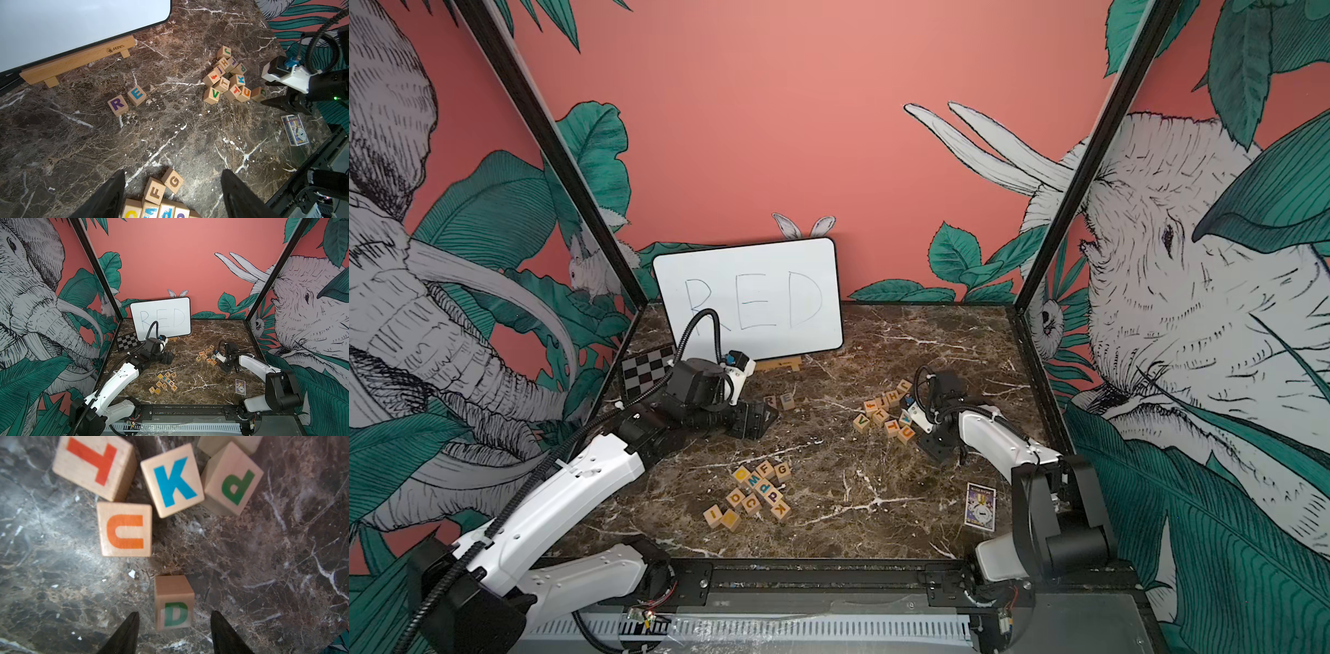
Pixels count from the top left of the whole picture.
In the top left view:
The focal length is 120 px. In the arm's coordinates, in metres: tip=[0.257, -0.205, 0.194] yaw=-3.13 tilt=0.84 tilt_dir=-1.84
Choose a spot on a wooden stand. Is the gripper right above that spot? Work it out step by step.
Wooden stand: at (76, 58)
Spot straight below the gripper: (146, 158)
Gap right in the picture ~ -0.138 m
Gap up in the picture ~ 0.160 m
Picture right, in the arm's axes = (cos(yaw), sin(yaw)) = (cos(-3.13), sin(-3.13)) = (-1.000, -0.012)
Picture up, in the arm's axes = (-sin(yaw), cos(yaw)) = (0.012, -1.000)
Move = gap right * picture right + gap up * picture up = -0.138 * (-1.000, -0.012) + 0.160 * (0.012, -1.000) = (0.140, -0.158) m
New position = tip + move = (0.257, -0.205) + (0.140, -0.158) = (0.397, -0.363) m
Distance to move = sqrt(0.140**2 + (-0.158)**2) = 0.211 m
Lined up (within 0.02 m)? 0.211 >= 0.02, so no
